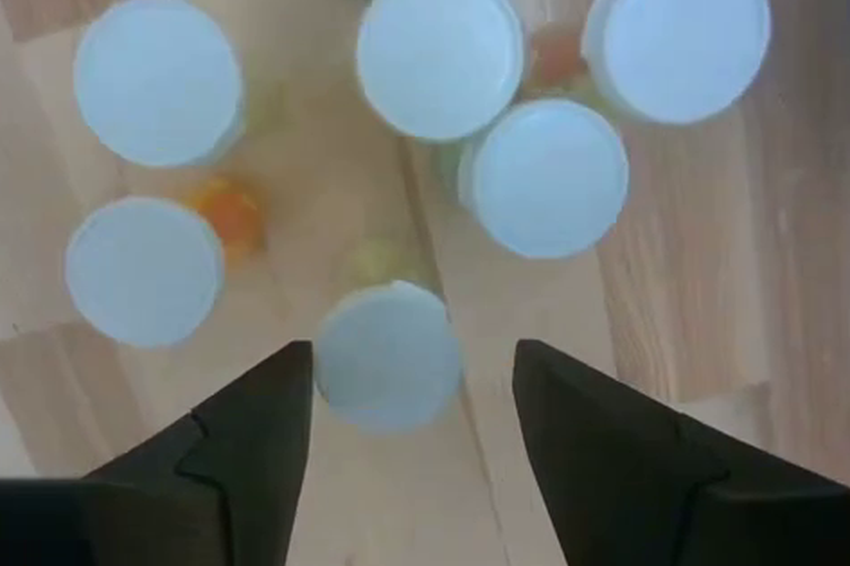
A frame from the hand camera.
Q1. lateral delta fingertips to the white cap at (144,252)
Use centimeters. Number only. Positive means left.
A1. 5

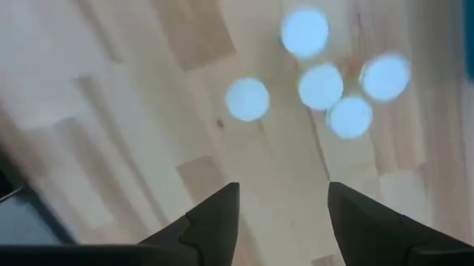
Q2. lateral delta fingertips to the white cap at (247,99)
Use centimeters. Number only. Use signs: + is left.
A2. 2

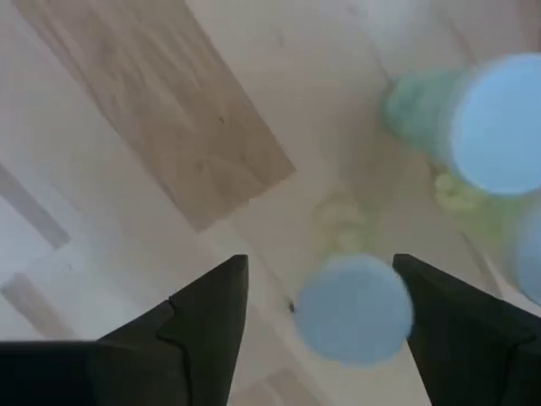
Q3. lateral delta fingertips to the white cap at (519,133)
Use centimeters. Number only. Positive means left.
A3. -3

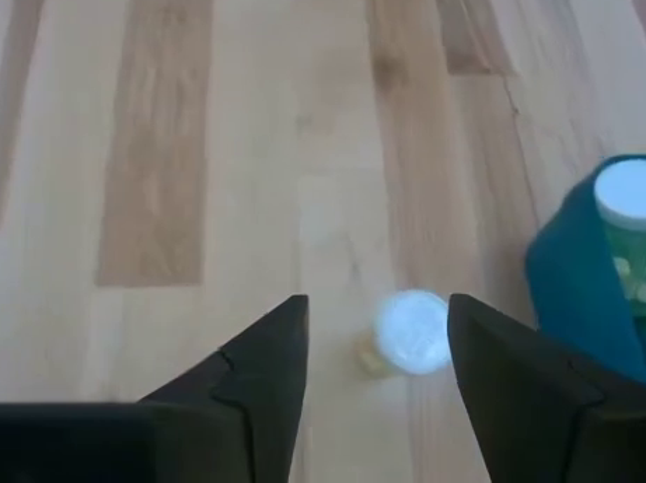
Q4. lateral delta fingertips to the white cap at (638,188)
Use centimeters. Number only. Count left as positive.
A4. -9

